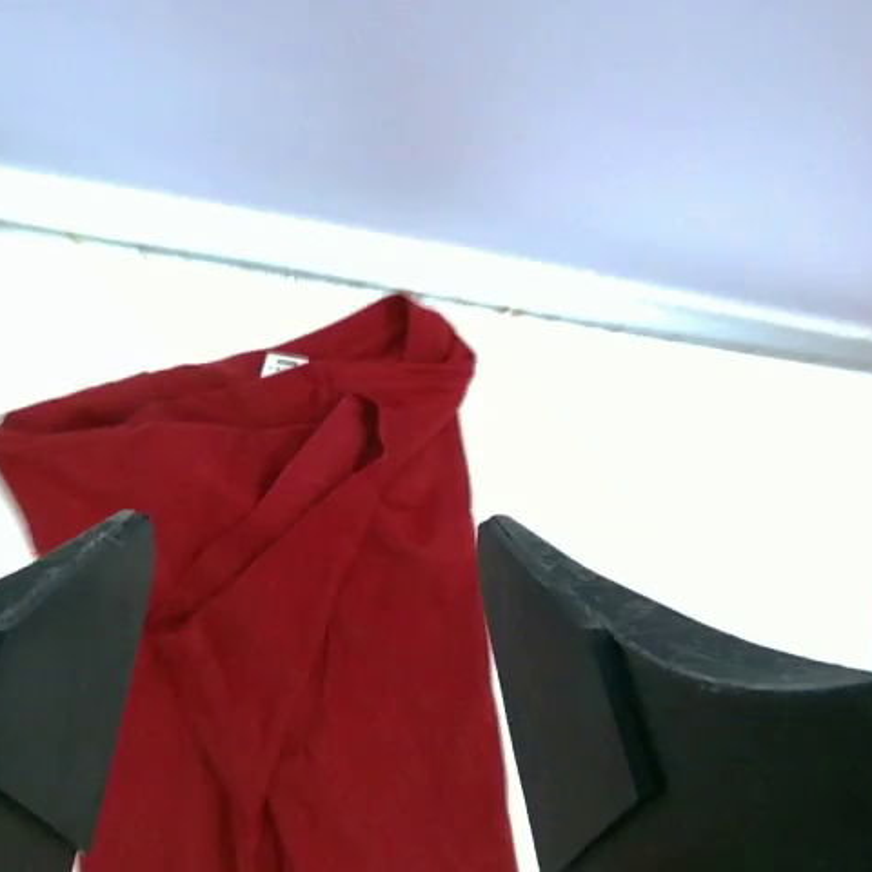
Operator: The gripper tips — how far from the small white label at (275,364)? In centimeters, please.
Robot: About 26.0 centimeters from the small white label at (275,364).
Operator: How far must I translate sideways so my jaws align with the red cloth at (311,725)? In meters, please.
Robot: 0.011 meters to the left, more or less.
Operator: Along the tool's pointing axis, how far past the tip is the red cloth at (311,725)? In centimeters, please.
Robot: Something like 4.0 centimeters.
